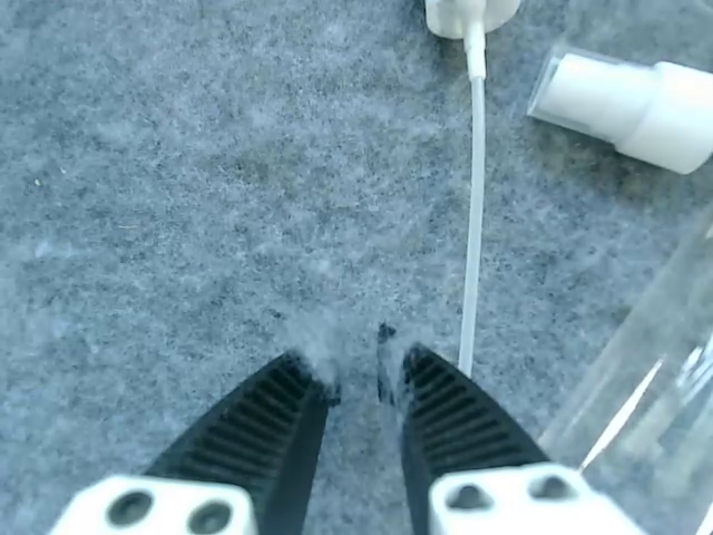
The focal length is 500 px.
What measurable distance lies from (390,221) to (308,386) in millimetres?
52

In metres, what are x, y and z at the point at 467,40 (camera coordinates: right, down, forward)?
(0.029, -0.059, 0.132)

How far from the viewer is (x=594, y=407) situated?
13.2cm

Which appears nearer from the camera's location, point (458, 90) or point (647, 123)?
point (647, 123)

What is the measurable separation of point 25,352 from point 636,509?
0.17 m

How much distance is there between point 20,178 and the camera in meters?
0.15

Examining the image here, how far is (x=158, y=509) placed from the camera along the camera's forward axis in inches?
2.75

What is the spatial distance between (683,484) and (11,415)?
185mm

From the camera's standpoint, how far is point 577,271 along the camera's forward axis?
13.4 centimetres

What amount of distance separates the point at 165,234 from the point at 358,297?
0.06 metres

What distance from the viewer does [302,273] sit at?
0.460ft

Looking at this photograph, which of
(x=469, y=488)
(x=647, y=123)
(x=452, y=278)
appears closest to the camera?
(x=469, y=488)

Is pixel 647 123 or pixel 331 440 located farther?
pixel 331 440

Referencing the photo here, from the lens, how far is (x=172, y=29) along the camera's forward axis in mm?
148

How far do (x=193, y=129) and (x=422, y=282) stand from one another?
0.08 m

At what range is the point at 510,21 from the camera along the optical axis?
0.14 metres

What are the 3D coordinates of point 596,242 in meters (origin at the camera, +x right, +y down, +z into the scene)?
(0.064, -0.006, 0.134)

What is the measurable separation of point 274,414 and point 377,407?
4.2 centimetres

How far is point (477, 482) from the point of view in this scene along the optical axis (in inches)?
3.01

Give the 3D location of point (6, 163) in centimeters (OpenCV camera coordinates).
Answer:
(-10.4, -3.1, 15.0)

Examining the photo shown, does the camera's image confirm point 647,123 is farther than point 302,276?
No

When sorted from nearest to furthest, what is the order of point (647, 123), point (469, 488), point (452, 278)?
point (469, 488) < point (647, 123) < point (452, 278)

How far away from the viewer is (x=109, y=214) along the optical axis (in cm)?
14.6
